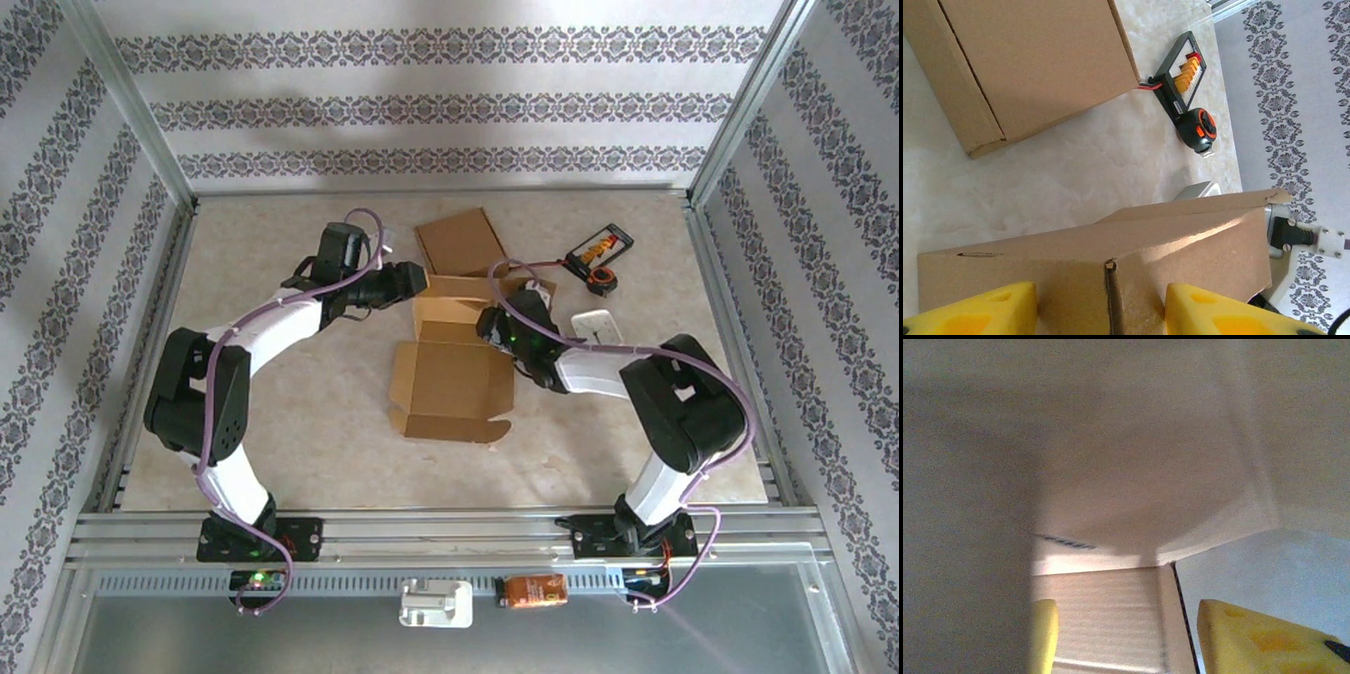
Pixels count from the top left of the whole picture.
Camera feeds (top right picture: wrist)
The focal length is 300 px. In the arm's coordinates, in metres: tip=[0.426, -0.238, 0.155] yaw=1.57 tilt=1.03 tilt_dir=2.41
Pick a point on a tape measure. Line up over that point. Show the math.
Tape measure: at (1201, 127)
Going straight down, the gripper lands at: (1100, 297)
Error right in the picture ≈ 0.297 m
Error up in the picture ≈ 0.187 m
Picture right, in the arm's axes = (cos(yaw), sin(yaw)) = (cos(1.57), sin(1.57)) = (0.001, 1.000)
Picture up, in the arm's axes = (-sin(yaw), cos(yaw)) = (-1.000, 0.001)
Move = error right * picture right + error up * picture up = 0.297 * (0.001, 1.000) + 0.187 * (-1.000, 0.001) = (-0.187, 0.297) m
Target = tip + move = (0.426, -0.238) + (-0.187, 0.297) = (0.239, 0.059) m
Length of the move = sqrt((-0.187)^2 + 0.297^2) = 0.351 m
Lined up to begin with (within 0.02 m)? 0.351 >= 0.02, so no
